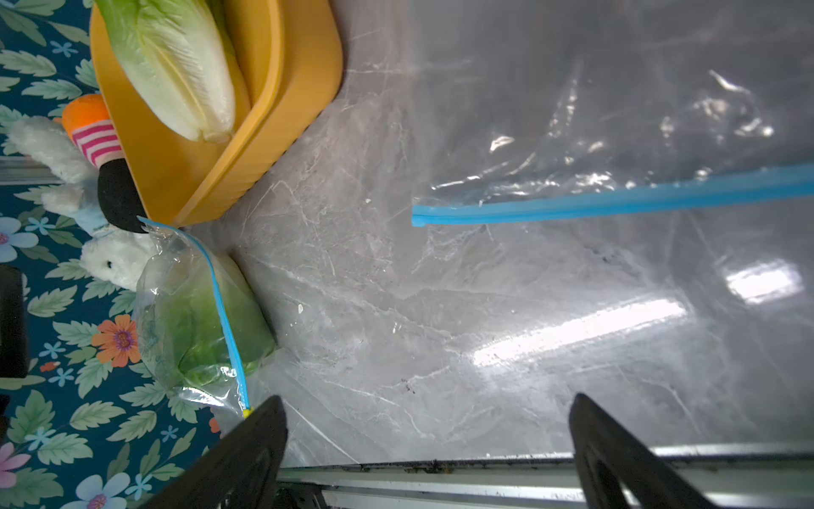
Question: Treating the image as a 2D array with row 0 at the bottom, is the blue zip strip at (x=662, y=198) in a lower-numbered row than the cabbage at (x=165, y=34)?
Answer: yes

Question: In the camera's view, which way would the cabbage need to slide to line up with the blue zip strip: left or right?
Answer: right

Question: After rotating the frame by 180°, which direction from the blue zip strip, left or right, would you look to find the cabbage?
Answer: right

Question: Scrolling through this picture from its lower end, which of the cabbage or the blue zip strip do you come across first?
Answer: the blue zip strip

